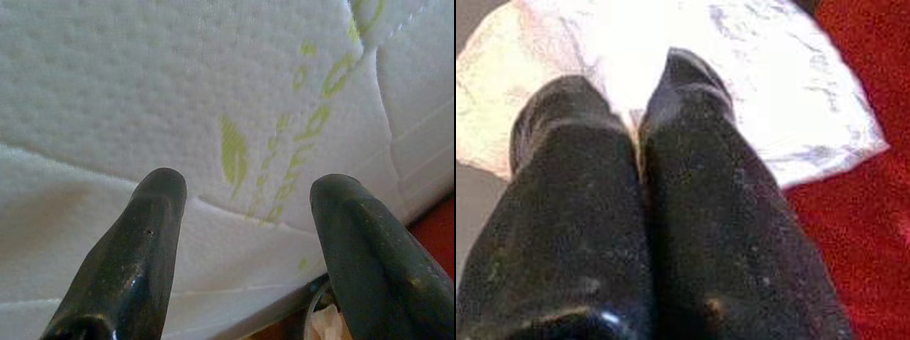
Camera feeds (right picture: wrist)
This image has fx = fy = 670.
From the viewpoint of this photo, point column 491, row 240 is 61mm away.
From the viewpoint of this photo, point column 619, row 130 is 72mm away.
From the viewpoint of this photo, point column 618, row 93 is 84mm away.
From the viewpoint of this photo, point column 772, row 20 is 120mm away.
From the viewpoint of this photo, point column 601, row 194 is 60mm away.
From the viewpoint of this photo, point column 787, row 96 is 119mm away.
